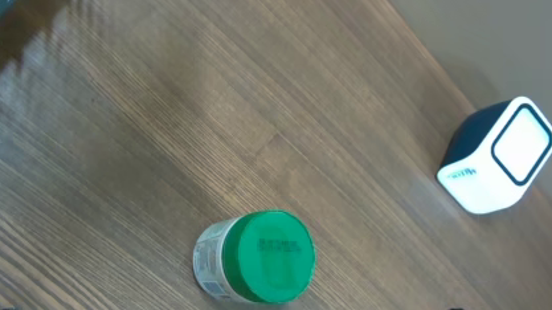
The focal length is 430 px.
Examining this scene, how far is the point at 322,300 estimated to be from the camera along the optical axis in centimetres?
41.5

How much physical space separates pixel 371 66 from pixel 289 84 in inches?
5.25

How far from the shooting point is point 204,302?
34.9 centimetres

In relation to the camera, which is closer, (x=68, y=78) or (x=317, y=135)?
(x=68, y=78)

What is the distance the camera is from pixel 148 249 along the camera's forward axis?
335 mm

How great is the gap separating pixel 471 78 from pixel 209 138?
1.341 ft

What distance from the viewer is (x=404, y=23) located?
0.604m

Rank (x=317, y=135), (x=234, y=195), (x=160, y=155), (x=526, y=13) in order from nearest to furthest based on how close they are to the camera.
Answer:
(x=160, y=155) < (x=234, y=195) < (x=317, y=135) < (x=526, y=13)

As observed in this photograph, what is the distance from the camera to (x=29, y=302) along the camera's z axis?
0.914 feet

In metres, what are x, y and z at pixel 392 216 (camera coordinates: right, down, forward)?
(0.131, 0.070, 0.497)

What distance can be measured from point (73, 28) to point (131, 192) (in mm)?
145

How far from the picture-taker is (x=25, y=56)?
1.055 feet

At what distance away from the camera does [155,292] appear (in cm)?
32.9

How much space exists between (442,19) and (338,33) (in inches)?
6.05

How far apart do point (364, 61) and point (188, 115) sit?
252mm

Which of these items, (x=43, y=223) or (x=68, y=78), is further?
(x=68, y=78)

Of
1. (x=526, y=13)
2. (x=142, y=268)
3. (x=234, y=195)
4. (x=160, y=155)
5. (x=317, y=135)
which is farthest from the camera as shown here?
(x=526, y=13)

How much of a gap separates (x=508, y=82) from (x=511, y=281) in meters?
0.264

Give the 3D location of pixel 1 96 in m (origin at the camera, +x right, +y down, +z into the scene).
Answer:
(-0.204, -0.044, 0.304)

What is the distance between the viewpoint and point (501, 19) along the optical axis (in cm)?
54.8

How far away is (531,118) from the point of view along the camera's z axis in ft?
1.783

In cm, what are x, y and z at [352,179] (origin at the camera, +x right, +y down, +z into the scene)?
(8.2, 2.7, 47.8)

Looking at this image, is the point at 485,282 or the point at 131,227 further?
the point at 485,282
